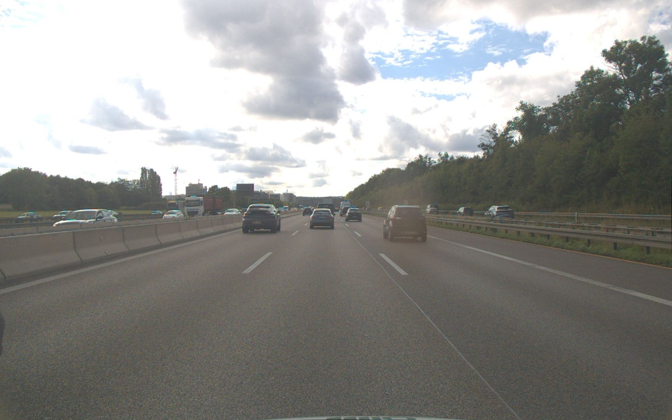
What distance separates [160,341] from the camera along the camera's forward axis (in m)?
6.40

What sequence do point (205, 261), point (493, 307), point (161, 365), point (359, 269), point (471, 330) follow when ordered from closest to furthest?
point (161, 365) → point (471, 330) → point (493, 307) → point (359, 269) → point (205, 261)

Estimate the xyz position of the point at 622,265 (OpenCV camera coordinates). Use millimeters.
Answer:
(7805, 1553, 15711)

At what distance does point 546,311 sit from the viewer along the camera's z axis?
8.51 meters

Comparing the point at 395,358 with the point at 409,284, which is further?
the point at 409,284

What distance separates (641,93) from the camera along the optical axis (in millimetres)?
60416

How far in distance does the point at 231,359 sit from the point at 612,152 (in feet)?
181

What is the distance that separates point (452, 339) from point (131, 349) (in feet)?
11.9

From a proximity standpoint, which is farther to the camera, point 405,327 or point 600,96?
point 600,96

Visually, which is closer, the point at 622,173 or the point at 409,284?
the point at 409,284

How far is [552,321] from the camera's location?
7.77 metres

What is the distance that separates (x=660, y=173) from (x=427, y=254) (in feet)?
110

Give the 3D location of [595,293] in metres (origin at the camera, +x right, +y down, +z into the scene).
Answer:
(4.62, 1.51, 10.29)

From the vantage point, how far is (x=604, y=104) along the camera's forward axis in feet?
218

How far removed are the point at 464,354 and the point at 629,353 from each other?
1.77 meters

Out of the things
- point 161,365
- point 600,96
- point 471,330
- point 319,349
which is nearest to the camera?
point 161,365

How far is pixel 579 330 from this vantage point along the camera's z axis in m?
7.20

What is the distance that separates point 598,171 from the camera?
186 ft

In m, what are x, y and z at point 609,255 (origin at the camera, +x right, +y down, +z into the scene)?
(8.80, 1.54, 18.58)

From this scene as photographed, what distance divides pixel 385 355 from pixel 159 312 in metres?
3.88

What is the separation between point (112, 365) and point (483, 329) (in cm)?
436

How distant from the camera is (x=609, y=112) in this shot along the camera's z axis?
65812 mm

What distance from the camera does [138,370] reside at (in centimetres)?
533
